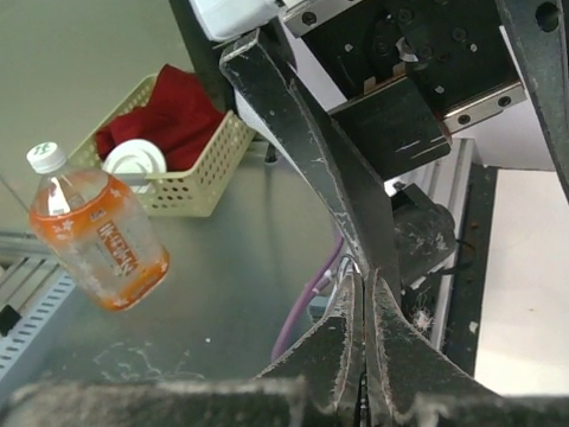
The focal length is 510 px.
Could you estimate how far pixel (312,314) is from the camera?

55.4 centimeters

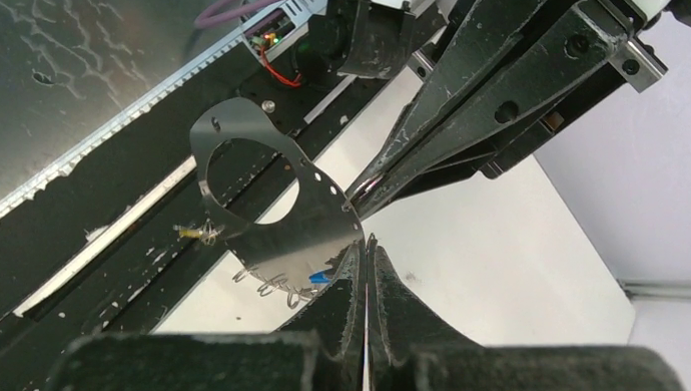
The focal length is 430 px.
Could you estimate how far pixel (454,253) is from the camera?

61.1 centimeters

